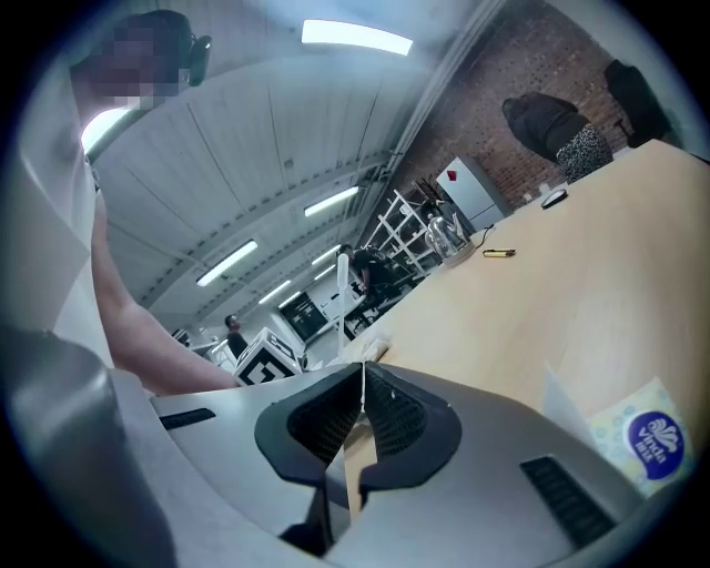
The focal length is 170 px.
Which is further off, the spot at column 485, row 202 or the spot at column 422, row 173?
A) the spot at column 422, row 173
B) the spot at column 485, row 202
A
Calculate the distance from the spot at column 225, row 199 to the spot at column 422, row 173.
A) 6.84 m
B) 3.44 m
B
Which is nearest the camera out of the spot at column 434, row 285 and the spot at column 236, row 245?
A) the spot at column 236, row 245
B) the spot at column 434, row 285
B
How far is the spot at column 290, row 208 away from the spot at column 235, row 274?
A) 0.70 m
B) 1.21 m
C) 0.41 m
D) 2.08 m
D
How far off is the spot at column 235, row 274 from whoever took this picture?
A) 3.35 m
B) 2.11 m
A
What's the spatial distance between the spot at column 236, row 245 and the spot at column 485, row 202?
A) 15.78 m
B) 6.35 m
C) 4.03 m
D) 10.01 m
C
Guess how far the spot at column 225, row 199 is from the lens.
A) 1.71 m
B) 2.68 m
A
